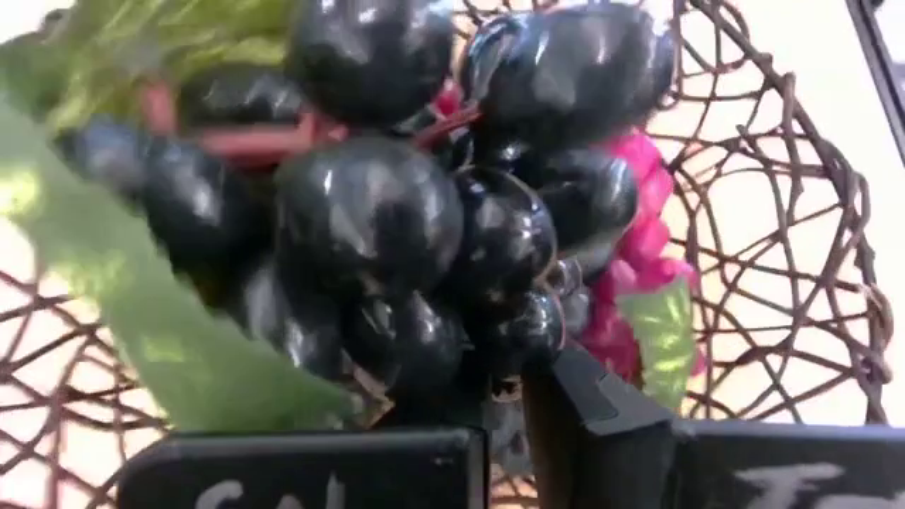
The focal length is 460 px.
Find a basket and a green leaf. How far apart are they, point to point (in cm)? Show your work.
Basket: pixel (793, 318), depth ≈ 18.1 cm
Green leaf: pixel (655, 311), depth ≈ 17.4 cm
Difference across the image ≈ 5.9 cm
Depth difference = 18.1 − 17.4 = 0.7 cm
Distance = √(difference across the image² + depth difference²) = √(5.9² + 0.7²) = 5.9 cm
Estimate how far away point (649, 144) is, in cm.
21.1
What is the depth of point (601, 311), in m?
0.179
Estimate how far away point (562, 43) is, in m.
0.081
